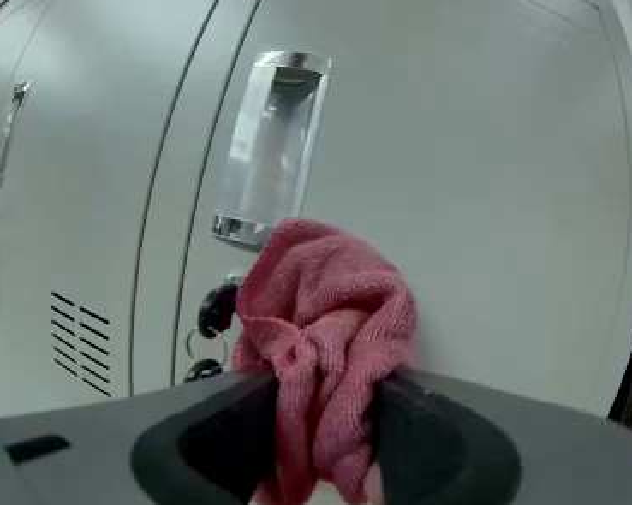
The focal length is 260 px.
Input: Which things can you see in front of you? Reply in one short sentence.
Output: I can see grey locker doors with handles and vent slots, keys on a ring, a pink cloth and my gripper's jaws.
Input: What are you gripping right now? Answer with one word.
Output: Cloth
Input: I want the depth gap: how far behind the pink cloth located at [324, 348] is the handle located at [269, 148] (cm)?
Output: 4.5
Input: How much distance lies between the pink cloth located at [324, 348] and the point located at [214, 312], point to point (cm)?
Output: 5.0
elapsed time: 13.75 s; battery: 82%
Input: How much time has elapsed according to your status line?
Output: 13.75 s
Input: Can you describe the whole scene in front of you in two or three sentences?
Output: My gripper is holding a bunched-up pink cloth up against a pale grey locker door. Above the cloth is a clear and silver handle, and beside it keys hang from a ring. To the left is another grey door with vent slots and part of its own handle.
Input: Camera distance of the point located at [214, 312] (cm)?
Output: 10.2
